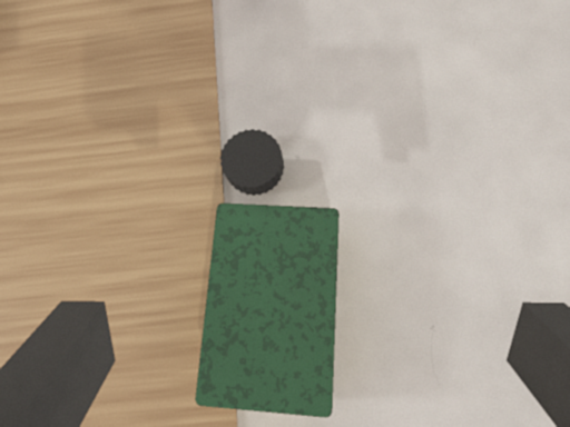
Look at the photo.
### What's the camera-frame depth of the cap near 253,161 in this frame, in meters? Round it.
0.20 m

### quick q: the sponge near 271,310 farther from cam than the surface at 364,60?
No

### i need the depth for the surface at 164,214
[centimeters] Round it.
21 cm

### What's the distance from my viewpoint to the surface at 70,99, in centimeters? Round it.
23 cm

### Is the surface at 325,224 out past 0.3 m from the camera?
No

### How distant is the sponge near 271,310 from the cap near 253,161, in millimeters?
78 mm

